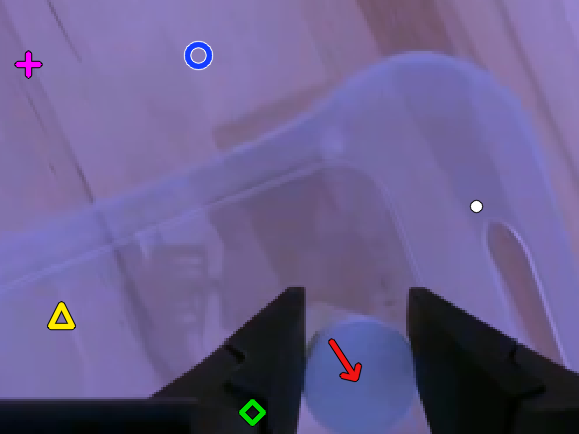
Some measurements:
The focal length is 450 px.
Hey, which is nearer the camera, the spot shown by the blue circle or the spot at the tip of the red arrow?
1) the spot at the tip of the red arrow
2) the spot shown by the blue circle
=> 1
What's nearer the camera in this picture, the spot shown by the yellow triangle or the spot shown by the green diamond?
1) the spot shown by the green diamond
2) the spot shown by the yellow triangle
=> 1
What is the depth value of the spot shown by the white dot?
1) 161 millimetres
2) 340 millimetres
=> 1
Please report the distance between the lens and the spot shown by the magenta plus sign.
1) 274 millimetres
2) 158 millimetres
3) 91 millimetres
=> 2
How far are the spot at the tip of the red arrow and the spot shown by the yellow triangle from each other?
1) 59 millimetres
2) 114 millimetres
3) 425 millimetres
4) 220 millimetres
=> 2
